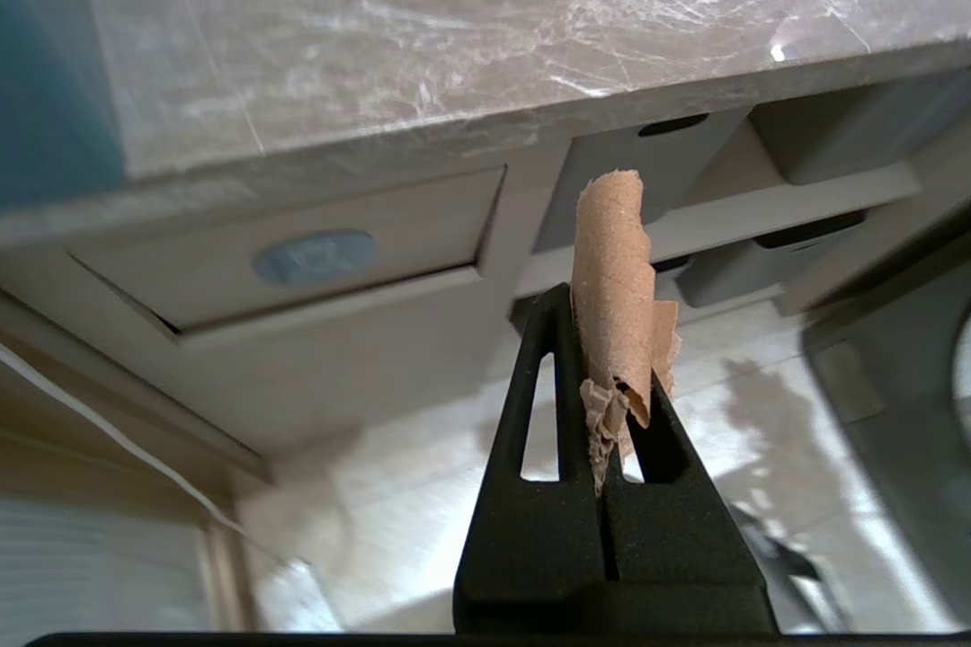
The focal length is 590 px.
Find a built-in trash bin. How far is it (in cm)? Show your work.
Position in the image: (744, 266)
Edges: (678, 285), (840, 239)
Span in the image = √((840 - 678)² + (285 - 239)²) = 168 px
Physical span ≈ 31.8 cm
Depth = focal length · physical span / span in the image = 590 · 31.8 / 168 = 111.7 cm
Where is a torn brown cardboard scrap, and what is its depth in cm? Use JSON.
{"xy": [628, 338], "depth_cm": 8.1}
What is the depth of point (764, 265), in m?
1.095
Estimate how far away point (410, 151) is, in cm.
34.5
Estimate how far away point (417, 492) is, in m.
1.100
